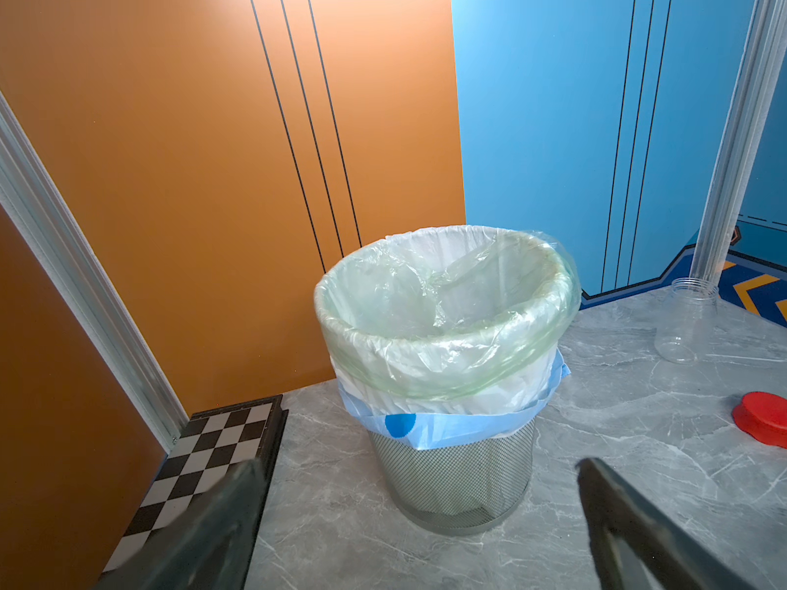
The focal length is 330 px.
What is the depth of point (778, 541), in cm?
35.2
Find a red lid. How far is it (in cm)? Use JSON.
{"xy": [771, 419], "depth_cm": 43.7}
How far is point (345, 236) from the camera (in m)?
0.58
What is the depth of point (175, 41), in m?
0.43
